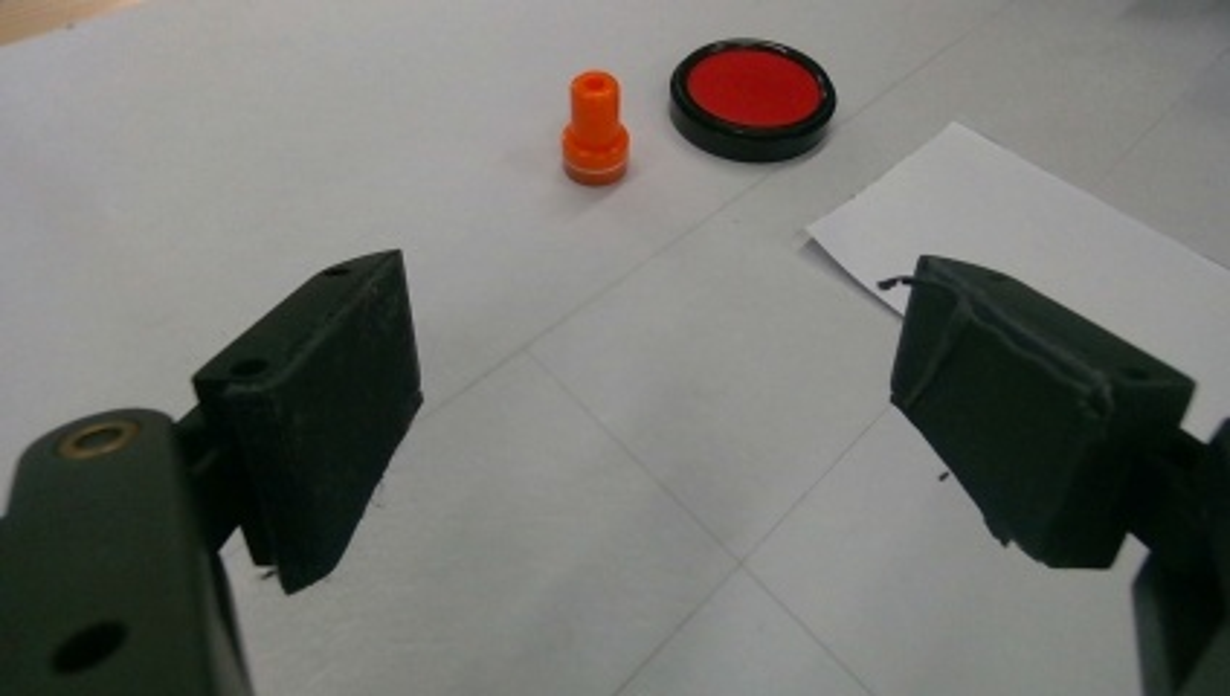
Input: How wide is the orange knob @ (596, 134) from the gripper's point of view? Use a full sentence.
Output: Side to side, the width of the orange knob @ (596, 134) is about 2.3 cm.
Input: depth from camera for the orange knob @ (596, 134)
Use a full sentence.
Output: The distance between the lens and the orange knob @ (596, 134) is 23.0 cm.
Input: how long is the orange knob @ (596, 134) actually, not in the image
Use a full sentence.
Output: From one end to the other, the orange knob @ (596, 134) is roughly 3.9 cm.
